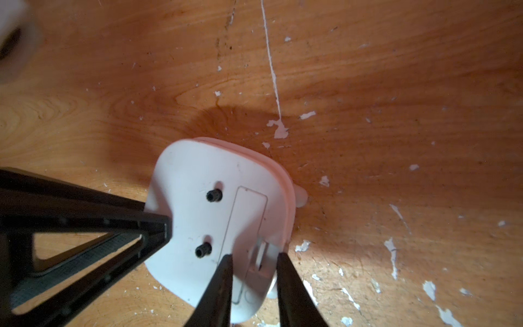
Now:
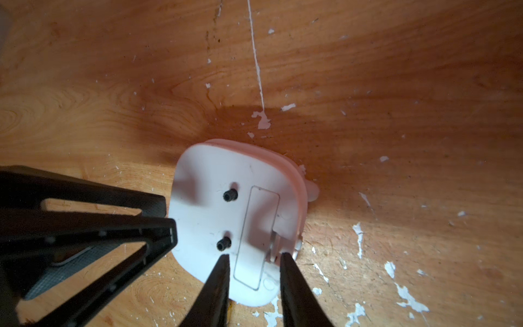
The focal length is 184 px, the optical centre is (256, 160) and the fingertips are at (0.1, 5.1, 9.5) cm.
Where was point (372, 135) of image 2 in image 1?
[400, 143]
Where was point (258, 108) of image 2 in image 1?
[274, 116]
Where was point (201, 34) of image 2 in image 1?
[211, 41]
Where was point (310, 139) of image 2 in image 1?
[333, 148]
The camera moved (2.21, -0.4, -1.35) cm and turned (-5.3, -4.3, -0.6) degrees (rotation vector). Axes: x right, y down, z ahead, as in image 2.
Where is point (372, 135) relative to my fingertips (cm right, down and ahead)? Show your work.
Match in image 1: (400, 143)
Lens distortion: small
Corrected for the turn = (400, 143) rotated by (5.3, 4.3, 0.6) degrees = (426, 126)
Shift in x = 426 − 372 = 54 px
Pixels from centre = 426 − 256 = 170 px
Depth = (focal length × move right − pixels from centre × move ahead) / shift = (184 × 2.21 − 170 × (-1.35)) / 54 = (406.64 − (-229.5)) / 54 = 636.14 / 54 = 11.8 cm
Right of the camera = (x − centre x) × depth / focal length = (372 − 256) × 11.8 / 184 = 7.4 cm
Down from the camera = (y − centre y) × depth / focal length = (135 − 160) × 11.8 / 184 = -1.6 cm
From the fingertips = (right, down, depth) − fingertips = (7.4, -1.6, 11.8) − (0.1, 5.1, 9.5) = (7.3, -6.7, 2.3) cm
Between the fingers? no
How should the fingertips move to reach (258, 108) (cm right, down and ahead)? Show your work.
Match in image 1: (274, 116)
Lens distortion: small
Corrected for the turn = (274, 116) rotated by (5.3, 4.3, 0.6) degrees = (289, 97)
Shift in x = 289 − 258 = 31 px
Pixels from centre = 289 − 256 = 33 px
Depth = (focal length × move right − pixels from centre × move ahead) / shift = (184 × 2.21 − 33 × (-1.35)) / 31 = (406.64 − (-44.55)) / 31 = 451.19 / 31 = 14.6 cm
Right of the camera ≈ 0.2 cm
Down from the camera ≈ -3.8 cm
From the fingertips = (right, down, depth) − fingertips = (0.2, -3.8, 14.6) − (0.1, 5.1, 9.5) = (0.1, -8.9, 5.1) cm
Between the fingers? no
